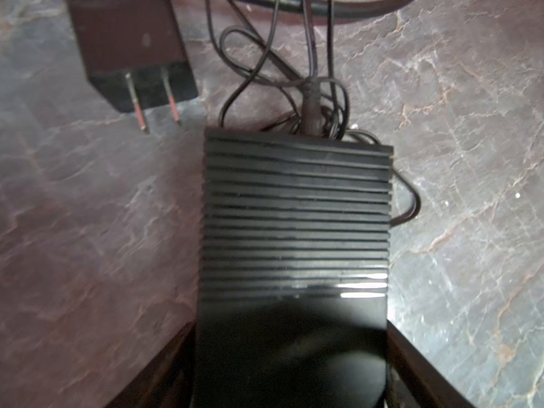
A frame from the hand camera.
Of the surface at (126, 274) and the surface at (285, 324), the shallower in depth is the surface at (285, 324).
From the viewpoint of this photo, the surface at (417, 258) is 0.120 m away.
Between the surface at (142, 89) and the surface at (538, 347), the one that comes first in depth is the surface at (142, 89).
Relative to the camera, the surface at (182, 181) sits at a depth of 0.108 m.
